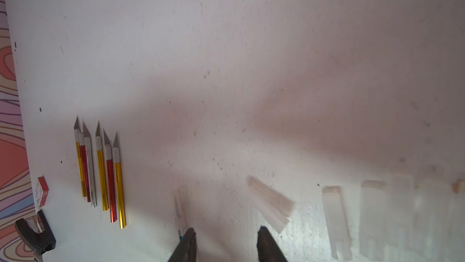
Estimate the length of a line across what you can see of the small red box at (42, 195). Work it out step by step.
Real size ≈ 7.9 cm
Edge pixels: (42, 176), (42, 206)
Size in the image = 206 − 176 = 30 px
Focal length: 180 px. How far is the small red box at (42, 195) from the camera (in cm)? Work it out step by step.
Distance = focal length × real size ÷ size in the image = 180 × 7.9 ÷ 30 = 47.4 cm
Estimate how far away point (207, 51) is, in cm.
17.3
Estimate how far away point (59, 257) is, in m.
0.450
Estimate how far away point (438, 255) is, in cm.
10.7
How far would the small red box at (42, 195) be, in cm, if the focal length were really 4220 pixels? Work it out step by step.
Distance = focal length × real size ÷ size in the image = 4220 × 7.9 ÷ 30 = 1111.3 cm
